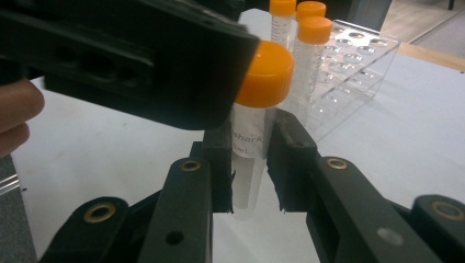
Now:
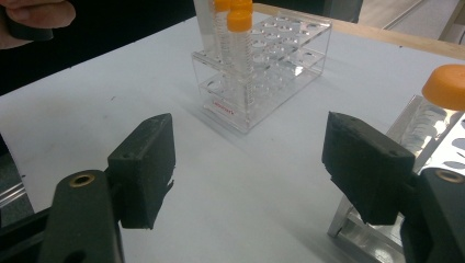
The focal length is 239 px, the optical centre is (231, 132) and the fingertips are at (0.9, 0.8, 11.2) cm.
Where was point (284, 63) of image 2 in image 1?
[342, 83]
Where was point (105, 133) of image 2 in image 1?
[123, 143]
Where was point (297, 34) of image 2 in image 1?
[360, 50]
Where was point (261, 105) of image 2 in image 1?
[313, 131]
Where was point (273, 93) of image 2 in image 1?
[326, 116]
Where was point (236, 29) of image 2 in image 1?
[310, 39]
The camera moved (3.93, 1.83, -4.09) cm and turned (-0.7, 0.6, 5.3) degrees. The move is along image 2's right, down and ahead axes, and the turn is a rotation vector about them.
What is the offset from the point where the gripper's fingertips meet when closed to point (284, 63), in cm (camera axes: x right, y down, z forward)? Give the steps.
Match in image 1: (342, 83)
Lens distortion: small
Without the rotation = (342, 83) rotated by (0.7, -0.6, -5.3) degrees = (334, 70)
Parallax in x = 334 − 284 = 50 px
Pixels from centre = 334 − 231 = 103 px
Depth = (focal length × move right − pixels from centre × move ahead) ÷ parallax = (239 × 3.93 − 103 × (-4.09)) ÷ 50 = (939.27 − (-421.27)) ÷ 50 = 1360.54 ÷ 50 = 27.2 cm
Right of the camera = (x − centre x) × depth ÷ focal length = (284 − 231) × 27.2 ÷ 239 = 6.0 cm
Down from the camera = (y − centre y) × depth ÷ focal length = (63 − 132) × 27.2 ÷ 239 = -7.9 cm
From the fingertips = (right, down, depth) − fingertips = (6.0, -7.9, 27.2) − (0.9, 0.8, 11.2) = (5.1, -8.7, 16.0) cm
Between the fingers? no
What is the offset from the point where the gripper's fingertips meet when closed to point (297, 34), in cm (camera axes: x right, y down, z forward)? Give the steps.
Match in image 1: (360, 50)
Lens distortion: small
Without the rotation = (360, 50) rotated by (0.7, -0.6, -5.3) degrees = (349, 36)
Parallax in x = 349 − 297 = 52 px
Pixels from centre = 349 − 231 = 118 px
Depth = (focal length × move right − pixels from centre × move ahead) ÷ parallax = (239 × 3.93 − 118 × (-4.09)) ÷ 52 = (939.27 − (-482.62)) ÷ 52 = 1421.89 ÷ 52 = 27.3 cm
Right of the camera = (x − centre x) × depth ÷ focal length = (297 − 231) × 27.3 ÷ 239 = 7.5 cm
Down from the camera = (y − centre y) × depth ÷ focal length = (34 − 132) × 27.3 ÷ 239 = -11.2 cm
From the fingertips = (right, down, depth) − fingertips = (7.5, -11.2, 27.3) − (0.9, 0.8, 11.2) = (6.6, -12.0, 16.1) cm
Between the fingers? no
